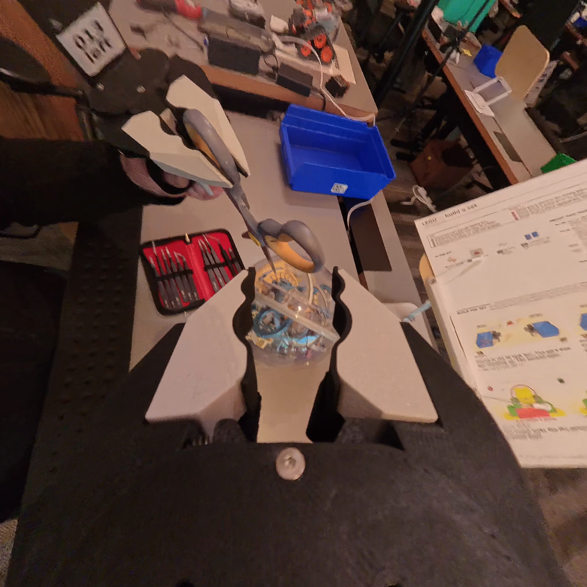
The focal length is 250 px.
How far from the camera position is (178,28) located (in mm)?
657

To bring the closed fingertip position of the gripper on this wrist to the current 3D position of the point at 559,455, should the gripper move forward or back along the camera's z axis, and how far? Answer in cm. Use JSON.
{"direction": "forward", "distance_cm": 18.5}

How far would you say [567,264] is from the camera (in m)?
0.39

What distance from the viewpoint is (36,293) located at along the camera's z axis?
40.3 centimetres

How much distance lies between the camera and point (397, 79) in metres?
2.79

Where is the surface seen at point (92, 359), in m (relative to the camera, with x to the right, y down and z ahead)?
(-0.314, 0.104, 0.386)

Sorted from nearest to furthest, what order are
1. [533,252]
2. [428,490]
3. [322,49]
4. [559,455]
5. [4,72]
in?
[428,490] → [559,455] → [533,252] → [4,72] → [322,49]

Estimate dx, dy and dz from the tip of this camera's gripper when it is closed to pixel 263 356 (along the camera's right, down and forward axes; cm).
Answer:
(-5.4, 12.8, 28.9)

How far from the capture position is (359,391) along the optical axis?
6.8 cm

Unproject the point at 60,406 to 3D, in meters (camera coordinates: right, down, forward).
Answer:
(-0.334, 0.162, 0.354)

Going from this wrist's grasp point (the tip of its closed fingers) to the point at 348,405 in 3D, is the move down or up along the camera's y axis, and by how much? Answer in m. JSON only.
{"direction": "down", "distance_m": 0.047}

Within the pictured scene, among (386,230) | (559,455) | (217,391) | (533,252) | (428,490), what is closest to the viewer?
(428,490)

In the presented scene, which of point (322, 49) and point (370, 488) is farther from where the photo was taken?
point (322, 49)

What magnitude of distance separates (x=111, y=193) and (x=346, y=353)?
0.41 meters

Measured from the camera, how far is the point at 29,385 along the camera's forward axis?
33.0cm

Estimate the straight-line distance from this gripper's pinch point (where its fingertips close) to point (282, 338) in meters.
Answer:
0.24

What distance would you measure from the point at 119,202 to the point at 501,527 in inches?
18.44

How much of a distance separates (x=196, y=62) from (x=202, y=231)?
45.7 centimetres

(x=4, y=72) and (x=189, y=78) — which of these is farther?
(x=4, y=72)

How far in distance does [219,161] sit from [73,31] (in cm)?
14.6

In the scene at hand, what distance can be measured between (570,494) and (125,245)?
2.54 metres

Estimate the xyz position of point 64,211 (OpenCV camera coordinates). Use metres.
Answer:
(-0.343, -0.123, 0.369)

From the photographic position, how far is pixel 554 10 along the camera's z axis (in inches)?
48.41

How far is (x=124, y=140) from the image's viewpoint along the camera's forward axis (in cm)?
18.4

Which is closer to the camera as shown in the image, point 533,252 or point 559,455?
point 559,455

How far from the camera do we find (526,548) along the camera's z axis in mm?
42

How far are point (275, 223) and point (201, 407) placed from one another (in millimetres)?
132
